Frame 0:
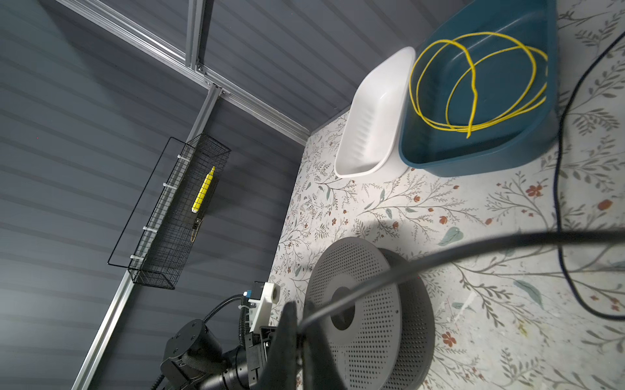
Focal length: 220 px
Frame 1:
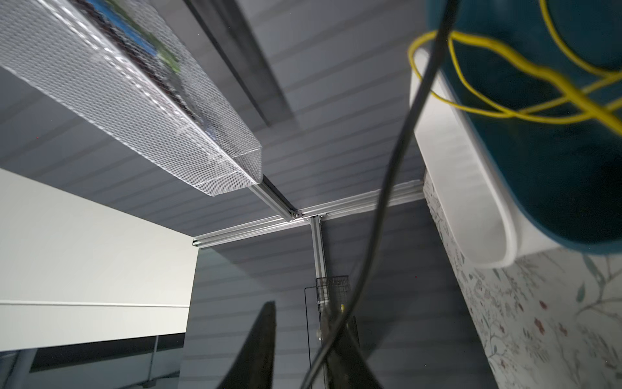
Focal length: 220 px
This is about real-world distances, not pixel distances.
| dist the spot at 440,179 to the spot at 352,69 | 0.224 meters. |
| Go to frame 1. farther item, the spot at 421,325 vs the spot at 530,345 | The spot at 421,325. |
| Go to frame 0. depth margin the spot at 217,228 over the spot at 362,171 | 0.235 meters. |
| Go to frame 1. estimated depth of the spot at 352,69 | 0.377 meters. |
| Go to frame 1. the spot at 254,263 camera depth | 0.851 meters. |
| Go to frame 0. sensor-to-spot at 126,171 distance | 0.620 meters. |
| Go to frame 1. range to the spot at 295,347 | 0.675 meters. |
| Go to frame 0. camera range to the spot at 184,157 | 0.680 meters. |
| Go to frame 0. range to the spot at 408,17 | 0.442 meters. |
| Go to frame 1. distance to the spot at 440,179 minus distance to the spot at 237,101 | -0.073 meters. |
